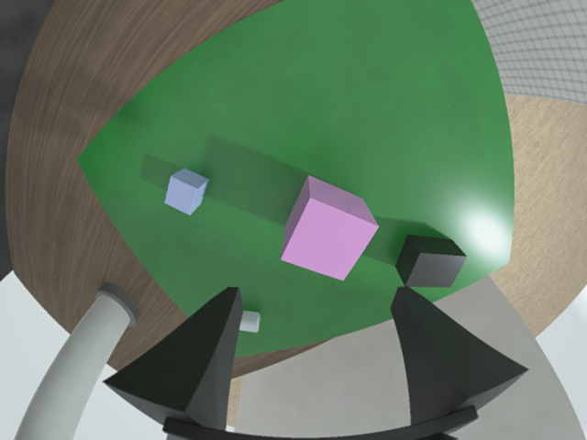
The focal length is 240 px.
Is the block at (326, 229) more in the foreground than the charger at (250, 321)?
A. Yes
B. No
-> A.
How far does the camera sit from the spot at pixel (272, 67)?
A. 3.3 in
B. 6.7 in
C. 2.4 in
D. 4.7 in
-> B.
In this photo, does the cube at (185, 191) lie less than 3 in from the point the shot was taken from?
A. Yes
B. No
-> B.
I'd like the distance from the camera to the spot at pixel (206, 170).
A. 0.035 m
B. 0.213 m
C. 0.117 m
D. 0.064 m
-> B.
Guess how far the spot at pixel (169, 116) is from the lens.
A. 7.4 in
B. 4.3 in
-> A.
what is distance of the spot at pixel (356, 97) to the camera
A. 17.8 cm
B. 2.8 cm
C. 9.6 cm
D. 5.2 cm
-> A.
